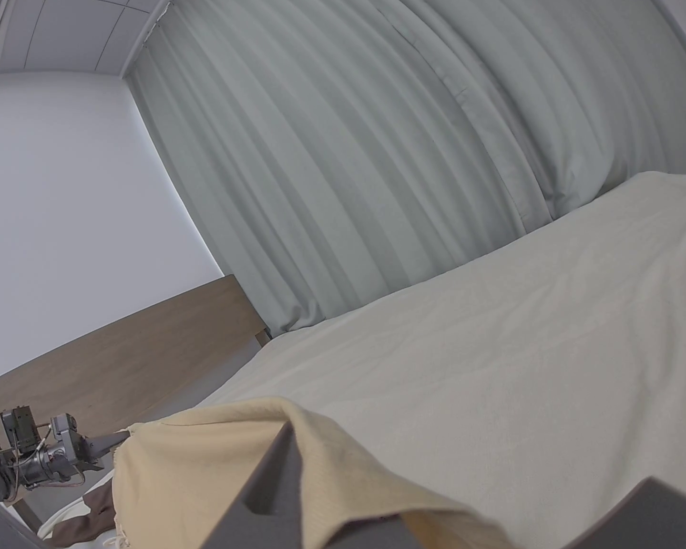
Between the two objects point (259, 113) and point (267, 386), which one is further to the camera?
point (259, 113)

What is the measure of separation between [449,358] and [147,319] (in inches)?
45.29

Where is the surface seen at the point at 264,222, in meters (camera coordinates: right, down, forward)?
(-0.407, -0.278, 1.248)

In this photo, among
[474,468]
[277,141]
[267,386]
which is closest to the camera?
[474,468]

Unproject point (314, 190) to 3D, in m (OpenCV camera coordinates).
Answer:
(-0.123, -0.386, 1.097)

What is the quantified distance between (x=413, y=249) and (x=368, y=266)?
0.717ft

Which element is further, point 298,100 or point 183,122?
point 183,122

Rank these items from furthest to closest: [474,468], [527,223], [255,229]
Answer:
[255,229]
[527,223]
[474,468]

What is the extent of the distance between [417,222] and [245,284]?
96.1 centimetres

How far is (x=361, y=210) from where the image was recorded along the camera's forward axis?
106.3cm

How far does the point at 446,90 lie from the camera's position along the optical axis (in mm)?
782

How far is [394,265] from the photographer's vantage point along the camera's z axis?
1087 mm

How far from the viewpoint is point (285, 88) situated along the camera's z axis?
96.7 cm

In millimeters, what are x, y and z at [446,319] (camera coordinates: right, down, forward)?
(250, 106, 574)

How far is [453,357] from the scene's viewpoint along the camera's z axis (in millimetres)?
416

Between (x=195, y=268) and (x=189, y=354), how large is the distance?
0.54 meters

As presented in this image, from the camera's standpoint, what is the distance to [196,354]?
3.268 feet

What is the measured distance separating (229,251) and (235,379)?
719mm

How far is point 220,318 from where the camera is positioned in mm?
1190

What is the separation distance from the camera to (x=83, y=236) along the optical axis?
796 millimetres

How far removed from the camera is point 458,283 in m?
0.77

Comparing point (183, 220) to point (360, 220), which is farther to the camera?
point (183, 220)

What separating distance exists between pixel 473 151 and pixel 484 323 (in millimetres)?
712
